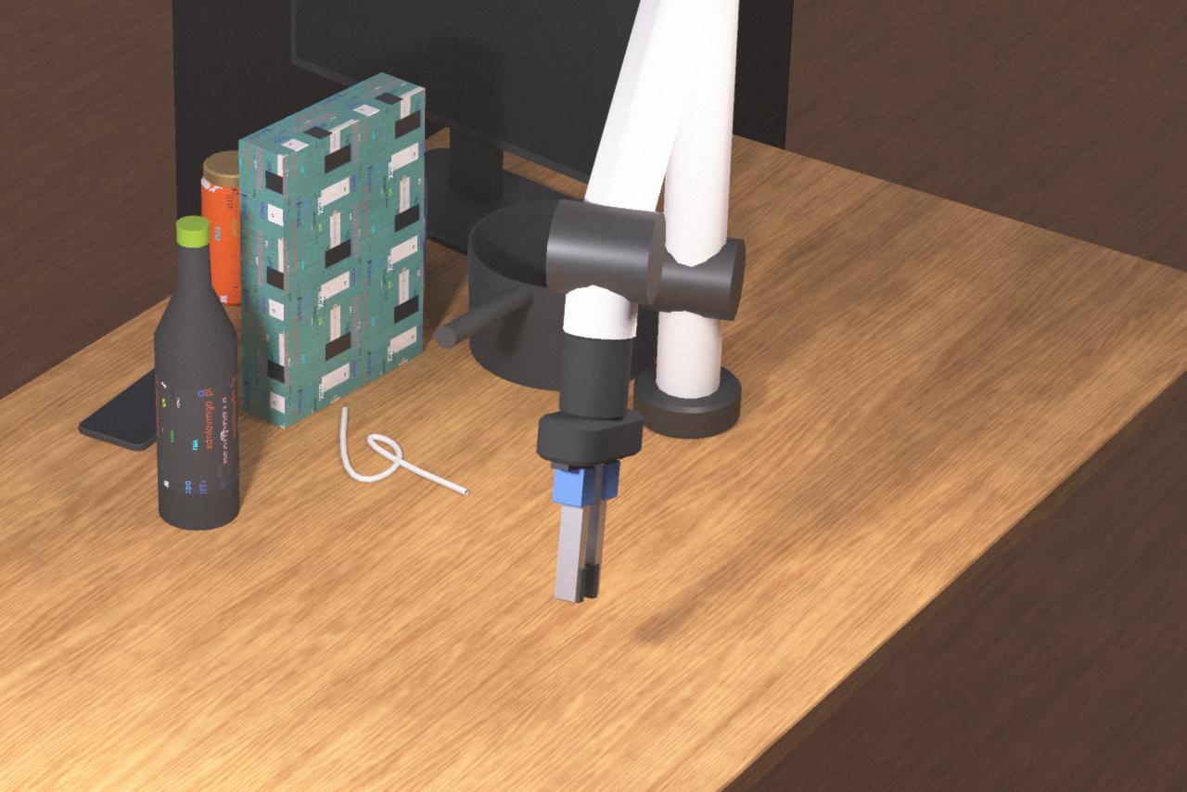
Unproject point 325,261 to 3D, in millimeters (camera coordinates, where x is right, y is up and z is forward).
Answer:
(-258, 129, 3870)

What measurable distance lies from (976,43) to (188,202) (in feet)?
5.585

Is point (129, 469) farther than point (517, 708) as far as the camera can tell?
Yes

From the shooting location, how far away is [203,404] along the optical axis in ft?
12.062

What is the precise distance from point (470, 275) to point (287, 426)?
0.822 feet

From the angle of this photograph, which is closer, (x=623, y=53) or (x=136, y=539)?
(x=136, y=539)

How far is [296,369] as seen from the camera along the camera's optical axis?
389.1 cm

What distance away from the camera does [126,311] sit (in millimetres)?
5804

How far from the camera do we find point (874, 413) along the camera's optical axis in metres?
3.972

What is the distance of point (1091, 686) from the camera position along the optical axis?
5.025 meters

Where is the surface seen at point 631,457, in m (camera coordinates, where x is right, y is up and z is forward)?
(0.036, -0.059, 3.882)

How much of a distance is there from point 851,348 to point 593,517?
2.206 ft

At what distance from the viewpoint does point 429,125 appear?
547.3cm

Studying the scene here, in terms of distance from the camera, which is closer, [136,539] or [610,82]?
[136,539]

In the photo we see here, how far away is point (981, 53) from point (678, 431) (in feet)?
9.457

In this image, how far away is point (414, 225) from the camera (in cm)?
396.7

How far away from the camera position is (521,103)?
4214 mm
